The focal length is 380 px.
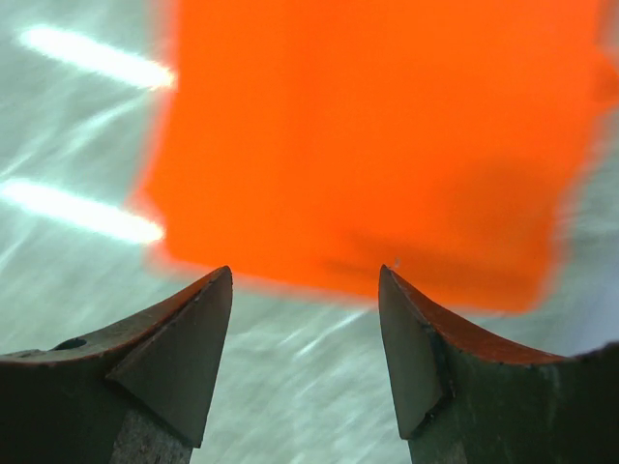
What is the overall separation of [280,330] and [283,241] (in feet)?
0.228

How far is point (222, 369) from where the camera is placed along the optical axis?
29.4 cm

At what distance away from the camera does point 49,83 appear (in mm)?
247

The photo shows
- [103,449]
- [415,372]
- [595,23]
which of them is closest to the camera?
[103,449]

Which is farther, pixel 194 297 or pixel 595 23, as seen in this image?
pixel 595 23

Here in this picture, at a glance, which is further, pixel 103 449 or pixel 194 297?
pixel 194 297

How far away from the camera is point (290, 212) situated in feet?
0.863

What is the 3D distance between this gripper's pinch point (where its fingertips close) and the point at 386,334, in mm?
39

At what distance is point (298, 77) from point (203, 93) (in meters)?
0.063

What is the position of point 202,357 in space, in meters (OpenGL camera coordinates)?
(-0.034, -0.037, -0.112)

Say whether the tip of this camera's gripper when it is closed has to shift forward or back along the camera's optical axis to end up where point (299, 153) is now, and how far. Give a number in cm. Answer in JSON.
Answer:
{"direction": "forward", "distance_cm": 10.4}

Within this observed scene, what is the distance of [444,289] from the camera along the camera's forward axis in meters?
0.276

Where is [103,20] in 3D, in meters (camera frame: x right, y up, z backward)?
(-0.135, 0.133, -0.239)

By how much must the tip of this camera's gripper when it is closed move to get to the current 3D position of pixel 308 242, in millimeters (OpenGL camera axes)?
(-1, 10, -118)

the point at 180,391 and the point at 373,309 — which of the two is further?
the point at 373,309

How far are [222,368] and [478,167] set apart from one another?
0.237 m

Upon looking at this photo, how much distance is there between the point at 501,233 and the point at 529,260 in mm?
31

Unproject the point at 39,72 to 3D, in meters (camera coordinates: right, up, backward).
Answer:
(-0.182, 0.103, -0.246)

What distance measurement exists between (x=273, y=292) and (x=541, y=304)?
0.198 meters

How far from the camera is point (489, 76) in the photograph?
0.239 m

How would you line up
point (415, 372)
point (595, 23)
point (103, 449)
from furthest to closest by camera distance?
point (595, 23) → point (415, 372) → point (103, 449)

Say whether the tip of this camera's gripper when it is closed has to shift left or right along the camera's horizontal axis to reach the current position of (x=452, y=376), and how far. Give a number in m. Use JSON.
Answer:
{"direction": "right", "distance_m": 0.030}

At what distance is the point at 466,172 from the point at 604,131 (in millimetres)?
95

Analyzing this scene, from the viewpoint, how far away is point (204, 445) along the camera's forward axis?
310 mm

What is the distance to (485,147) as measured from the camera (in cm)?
25.0

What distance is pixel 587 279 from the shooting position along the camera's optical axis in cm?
27.5

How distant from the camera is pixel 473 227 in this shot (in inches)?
10.35
